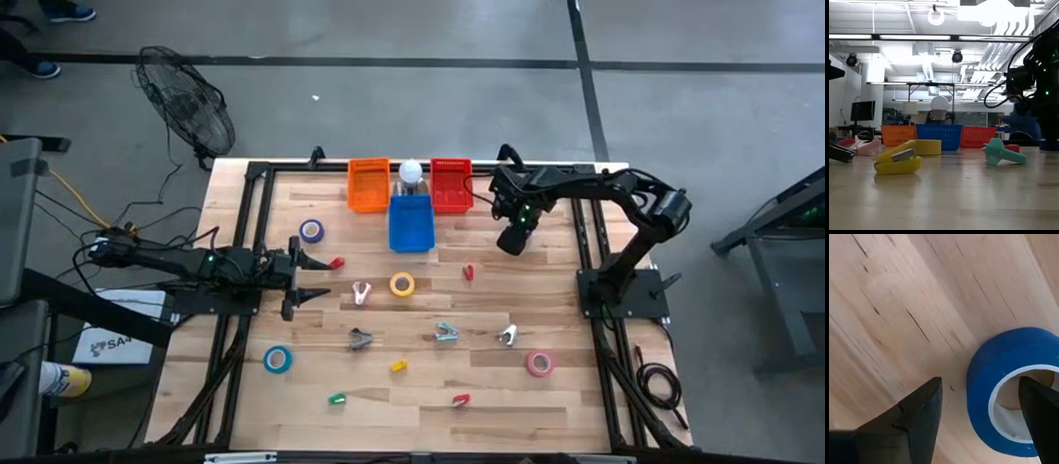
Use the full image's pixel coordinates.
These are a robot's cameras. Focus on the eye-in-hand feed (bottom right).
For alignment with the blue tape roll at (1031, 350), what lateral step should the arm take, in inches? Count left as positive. -0.7
